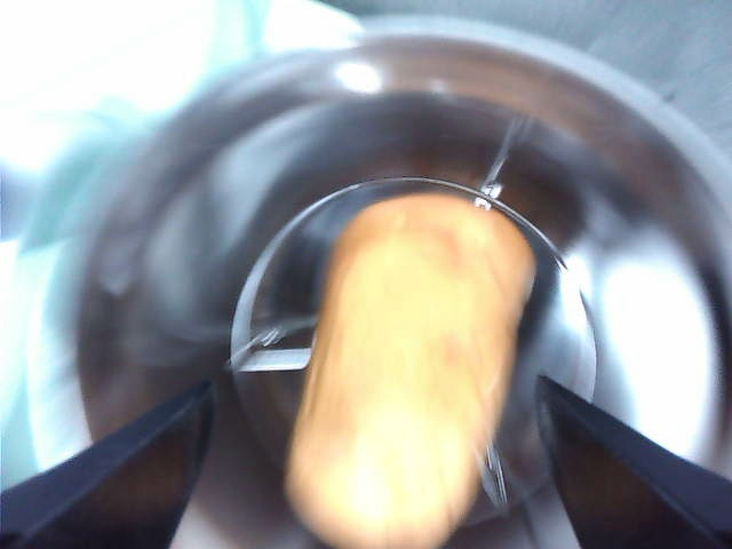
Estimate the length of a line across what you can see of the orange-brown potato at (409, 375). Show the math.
Real size ≈ 4.5 cm
Opposite edges: (312, 353), (506, 397)
Apparent size = √((506 − 312)² + (397 − 353)²) = 199 px
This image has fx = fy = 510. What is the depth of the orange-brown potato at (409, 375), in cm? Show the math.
Depth = focal length × real size ÷ apparent size = 510 × 4.5 ÷ 199 = 11.5 cm
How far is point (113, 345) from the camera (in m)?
0.127
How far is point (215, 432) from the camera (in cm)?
14.9
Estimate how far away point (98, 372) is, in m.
0.124
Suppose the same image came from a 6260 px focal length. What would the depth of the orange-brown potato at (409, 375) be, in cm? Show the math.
Depth = focal length × real size ÷ apparent size = 6260 × 4.5 ÷ 199 = 141.6 cm
